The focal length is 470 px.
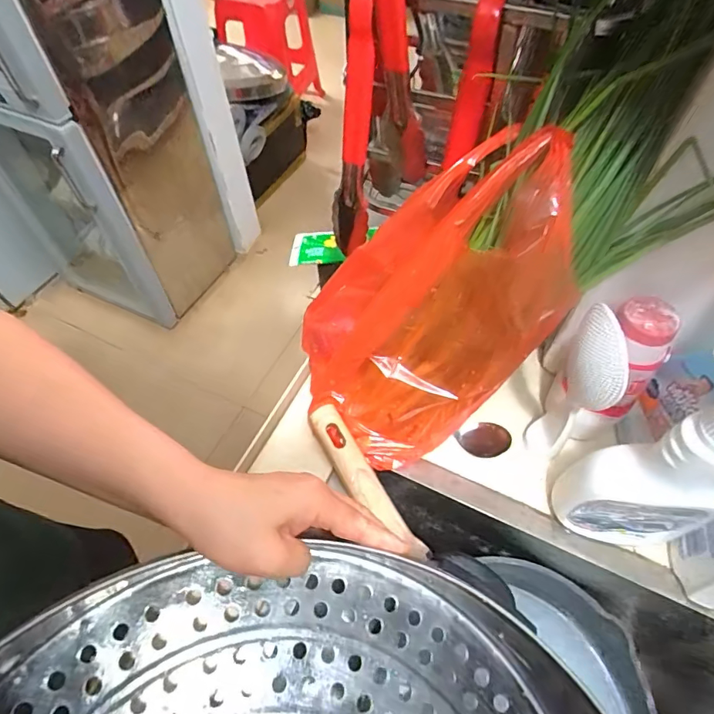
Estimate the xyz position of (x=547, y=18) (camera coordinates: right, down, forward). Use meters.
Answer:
(0.124, -0.221, 0.304)

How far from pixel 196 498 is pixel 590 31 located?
0.384 meters

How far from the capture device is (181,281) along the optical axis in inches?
71.54

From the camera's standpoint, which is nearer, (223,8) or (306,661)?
(306,661)

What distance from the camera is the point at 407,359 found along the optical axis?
40.8cm

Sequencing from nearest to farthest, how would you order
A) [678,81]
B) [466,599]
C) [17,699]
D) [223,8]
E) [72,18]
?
[678,81]
[17,699]
[466,599]
[72,18]
[223,8]

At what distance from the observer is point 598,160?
12.63 inches

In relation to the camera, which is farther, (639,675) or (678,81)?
(639,675)

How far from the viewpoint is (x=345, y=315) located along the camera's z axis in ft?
1.494

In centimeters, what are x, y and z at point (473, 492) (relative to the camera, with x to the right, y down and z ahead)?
(11.0, 12.9, 44.2)

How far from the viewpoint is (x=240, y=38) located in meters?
2.112

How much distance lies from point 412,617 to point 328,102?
272.0 cm

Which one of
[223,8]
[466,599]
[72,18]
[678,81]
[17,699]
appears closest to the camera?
[678,81]

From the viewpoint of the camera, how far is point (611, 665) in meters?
0.459

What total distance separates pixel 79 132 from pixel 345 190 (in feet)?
2.885

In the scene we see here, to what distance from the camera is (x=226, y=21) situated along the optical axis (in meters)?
2.047

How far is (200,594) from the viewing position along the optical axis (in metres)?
0.375

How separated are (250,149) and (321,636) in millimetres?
1675

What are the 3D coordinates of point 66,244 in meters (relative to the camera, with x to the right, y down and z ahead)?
(-1.026, -0.399, 1.646)

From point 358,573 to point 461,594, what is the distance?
0.299ft

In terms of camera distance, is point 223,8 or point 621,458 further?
point 223,8

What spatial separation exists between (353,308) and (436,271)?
100mm

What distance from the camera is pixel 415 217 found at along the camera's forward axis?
1.184ft
